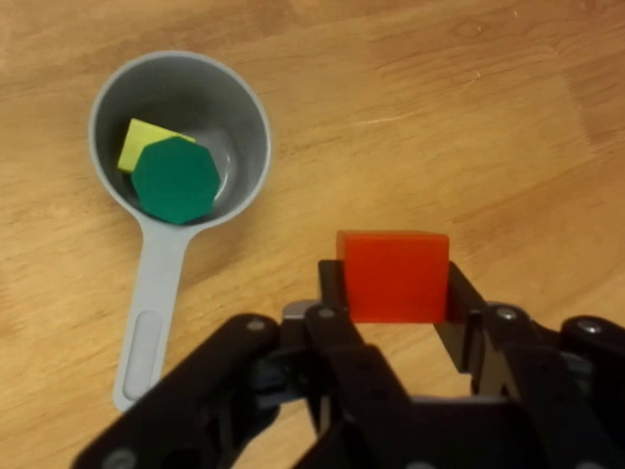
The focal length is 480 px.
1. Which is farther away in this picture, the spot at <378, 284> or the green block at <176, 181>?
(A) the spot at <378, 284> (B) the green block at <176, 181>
B
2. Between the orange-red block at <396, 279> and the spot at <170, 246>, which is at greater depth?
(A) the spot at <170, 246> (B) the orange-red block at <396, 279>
A
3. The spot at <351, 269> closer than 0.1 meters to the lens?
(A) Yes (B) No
B
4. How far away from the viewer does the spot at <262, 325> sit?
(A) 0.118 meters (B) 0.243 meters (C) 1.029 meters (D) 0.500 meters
A
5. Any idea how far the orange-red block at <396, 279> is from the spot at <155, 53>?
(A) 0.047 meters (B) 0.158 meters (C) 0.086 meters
B
